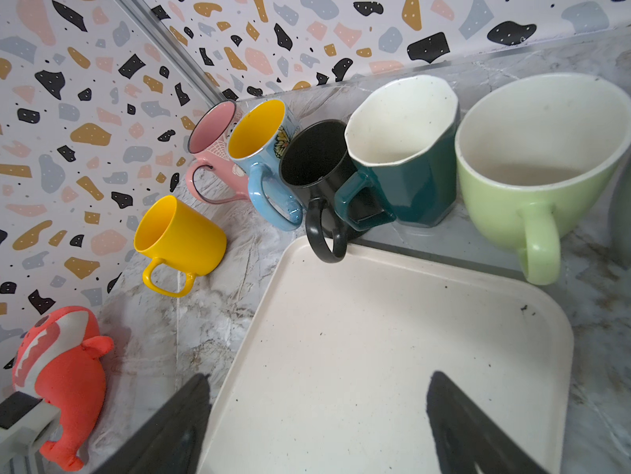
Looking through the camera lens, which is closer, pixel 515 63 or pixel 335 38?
pixel 515 63

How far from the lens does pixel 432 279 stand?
0.24m

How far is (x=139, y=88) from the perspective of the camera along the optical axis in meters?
0.59

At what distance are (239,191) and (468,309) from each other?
32.2 cm

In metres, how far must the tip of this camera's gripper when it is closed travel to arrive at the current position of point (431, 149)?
0.15

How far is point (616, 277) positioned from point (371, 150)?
197 millimetres

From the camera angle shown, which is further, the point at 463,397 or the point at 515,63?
the point at 515,63

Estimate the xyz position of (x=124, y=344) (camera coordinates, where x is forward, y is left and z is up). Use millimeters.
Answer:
(442, 313, -165)

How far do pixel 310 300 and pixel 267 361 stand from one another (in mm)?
77

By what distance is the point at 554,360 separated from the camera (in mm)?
179

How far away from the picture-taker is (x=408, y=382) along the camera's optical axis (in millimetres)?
218

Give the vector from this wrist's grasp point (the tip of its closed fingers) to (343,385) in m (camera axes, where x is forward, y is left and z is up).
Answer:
(0.147, -0.025, -0.076)

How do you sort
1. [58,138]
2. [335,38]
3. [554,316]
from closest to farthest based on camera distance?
[554,316]
[335,38]
[58,138]

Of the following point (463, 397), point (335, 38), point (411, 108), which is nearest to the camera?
point (463, 397)

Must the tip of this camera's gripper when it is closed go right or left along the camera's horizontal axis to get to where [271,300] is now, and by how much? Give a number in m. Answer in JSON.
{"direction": "left", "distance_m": 0.053}

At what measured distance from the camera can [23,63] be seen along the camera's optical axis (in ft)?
1.51

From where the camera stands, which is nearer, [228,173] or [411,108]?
[411,108]

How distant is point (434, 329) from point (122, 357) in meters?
0.47

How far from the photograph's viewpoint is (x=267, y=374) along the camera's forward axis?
0.28m

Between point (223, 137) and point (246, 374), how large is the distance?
0.26 meters

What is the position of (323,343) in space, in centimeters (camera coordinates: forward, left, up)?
(26.9, -0.9, -10.0)

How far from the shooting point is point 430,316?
23.0 centimetres

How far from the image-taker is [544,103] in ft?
0.56

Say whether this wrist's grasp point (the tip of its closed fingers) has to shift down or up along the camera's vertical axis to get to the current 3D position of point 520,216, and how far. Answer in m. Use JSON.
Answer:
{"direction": "up", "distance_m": 0.061}

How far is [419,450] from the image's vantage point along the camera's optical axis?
0.20 m

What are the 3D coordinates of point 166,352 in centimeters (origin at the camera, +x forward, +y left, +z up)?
(38.4, 21.3, -15.5)

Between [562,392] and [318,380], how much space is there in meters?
0.18
